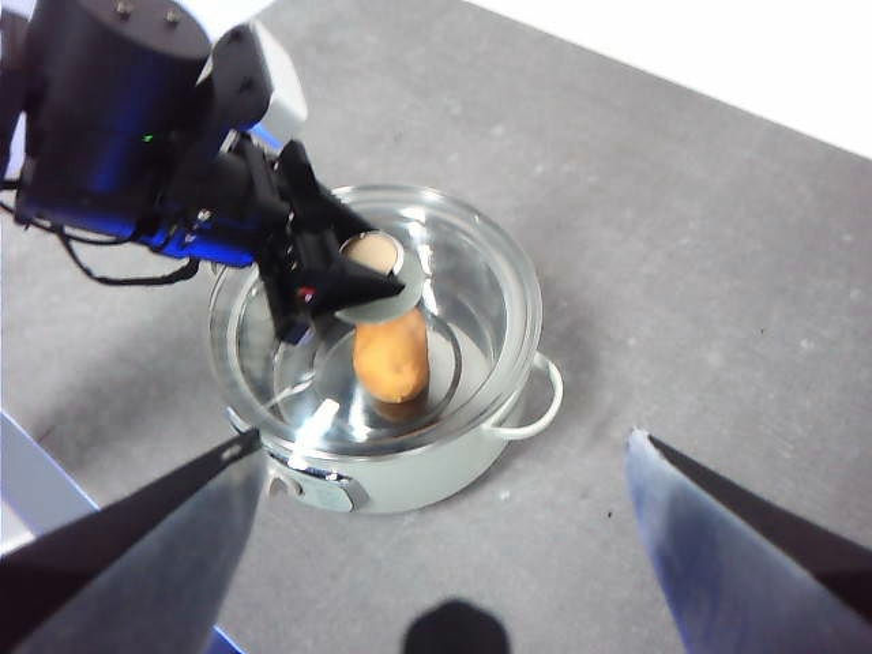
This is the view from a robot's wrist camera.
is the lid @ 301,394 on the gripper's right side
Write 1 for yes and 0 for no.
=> 0
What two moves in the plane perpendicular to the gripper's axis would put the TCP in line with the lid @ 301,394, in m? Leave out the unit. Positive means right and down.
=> [-0.12, 0.17]
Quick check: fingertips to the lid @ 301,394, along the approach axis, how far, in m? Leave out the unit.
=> 0.36
